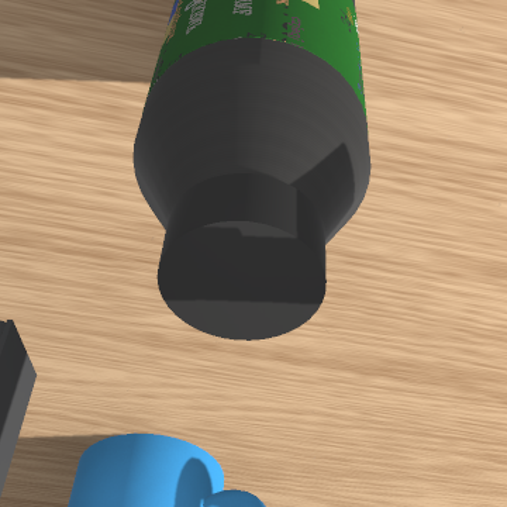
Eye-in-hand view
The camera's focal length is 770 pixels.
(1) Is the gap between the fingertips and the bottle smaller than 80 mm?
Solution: yes
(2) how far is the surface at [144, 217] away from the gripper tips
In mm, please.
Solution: 155 mm
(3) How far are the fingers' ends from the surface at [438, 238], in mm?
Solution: 155 mm
